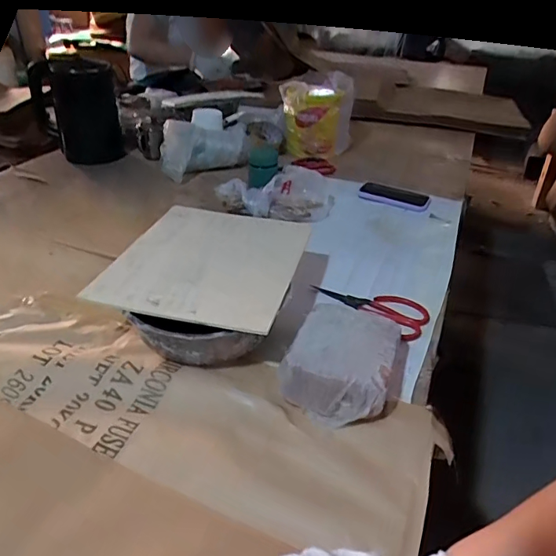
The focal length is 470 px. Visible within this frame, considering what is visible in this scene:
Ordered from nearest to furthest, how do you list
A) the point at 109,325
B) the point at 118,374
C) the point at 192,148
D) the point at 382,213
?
the point at 118,374
the point at 109,325
the point at 382,213
the point at 192,148

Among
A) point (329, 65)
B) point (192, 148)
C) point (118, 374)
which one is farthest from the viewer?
point (329, 65)

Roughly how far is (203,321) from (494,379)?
1354 millimetres

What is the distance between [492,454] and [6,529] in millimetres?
1525

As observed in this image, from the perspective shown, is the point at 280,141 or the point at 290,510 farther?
the point at 280,141

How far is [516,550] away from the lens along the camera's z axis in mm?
321

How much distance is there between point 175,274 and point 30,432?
0.777 feet

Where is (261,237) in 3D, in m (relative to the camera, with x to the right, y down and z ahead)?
(-0.025, -0.064, 0.738)

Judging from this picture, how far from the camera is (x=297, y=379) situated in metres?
0.505

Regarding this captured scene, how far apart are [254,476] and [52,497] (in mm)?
182

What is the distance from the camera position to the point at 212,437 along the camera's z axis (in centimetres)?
49.4

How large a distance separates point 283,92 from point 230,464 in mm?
1127

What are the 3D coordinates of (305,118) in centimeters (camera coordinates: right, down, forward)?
(7.4, -43.9, 128.5)

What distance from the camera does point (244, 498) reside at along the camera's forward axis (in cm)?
43.7

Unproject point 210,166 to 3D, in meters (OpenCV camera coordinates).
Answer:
(-0.181, -0.299, 1.249)

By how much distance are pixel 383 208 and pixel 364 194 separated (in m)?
0.066

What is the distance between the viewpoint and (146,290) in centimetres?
57.9

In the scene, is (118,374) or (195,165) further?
(195,165)

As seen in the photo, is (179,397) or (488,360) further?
(488,360)

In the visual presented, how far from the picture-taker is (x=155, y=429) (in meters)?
0.501

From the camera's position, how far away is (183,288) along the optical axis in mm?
576

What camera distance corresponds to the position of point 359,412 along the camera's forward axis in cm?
49.4

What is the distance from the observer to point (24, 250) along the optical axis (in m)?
0.819
